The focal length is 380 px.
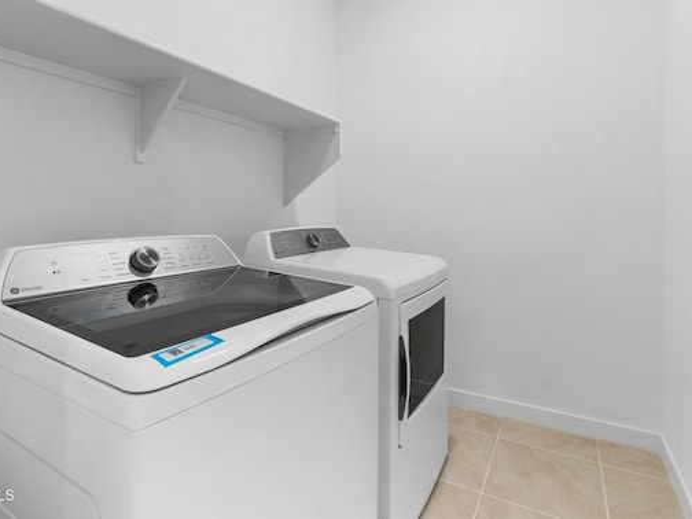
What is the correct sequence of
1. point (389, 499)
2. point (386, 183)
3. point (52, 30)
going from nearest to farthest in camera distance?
point (52, 30) < point (389, 499) < point (386, 183)

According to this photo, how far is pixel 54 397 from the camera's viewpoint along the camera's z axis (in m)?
0.64

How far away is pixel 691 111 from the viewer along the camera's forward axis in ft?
4.60

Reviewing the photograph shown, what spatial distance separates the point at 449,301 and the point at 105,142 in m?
1.84

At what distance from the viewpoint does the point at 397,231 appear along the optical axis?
243 cm

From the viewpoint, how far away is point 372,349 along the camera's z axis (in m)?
1.10

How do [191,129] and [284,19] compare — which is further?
[284,19]

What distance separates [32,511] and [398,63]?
2.52 metres

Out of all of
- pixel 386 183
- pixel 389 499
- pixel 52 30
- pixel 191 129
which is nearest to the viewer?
pixel 52 30

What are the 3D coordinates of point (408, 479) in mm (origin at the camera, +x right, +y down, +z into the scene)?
(221, 770, 1332)

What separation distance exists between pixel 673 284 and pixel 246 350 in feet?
6.22

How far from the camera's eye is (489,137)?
213 cm

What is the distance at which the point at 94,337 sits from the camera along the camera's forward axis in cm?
68

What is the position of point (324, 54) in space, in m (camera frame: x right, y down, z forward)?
(-0.13, -1.33, 2.49)

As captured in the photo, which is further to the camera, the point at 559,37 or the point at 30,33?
the point at 559,37

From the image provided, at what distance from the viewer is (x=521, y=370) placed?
6.94ft

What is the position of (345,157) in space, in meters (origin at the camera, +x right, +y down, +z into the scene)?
(0.00, -0.69, 2.61)

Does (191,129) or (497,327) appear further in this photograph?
(497,327)

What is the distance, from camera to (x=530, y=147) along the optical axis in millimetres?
2025

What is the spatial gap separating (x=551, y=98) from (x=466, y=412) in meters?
1.82

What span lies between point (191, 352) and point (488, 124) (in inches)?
80.7

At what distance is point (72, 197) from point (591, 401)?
8.03 feet

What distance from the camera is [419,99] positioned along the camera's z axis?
7.62 ft
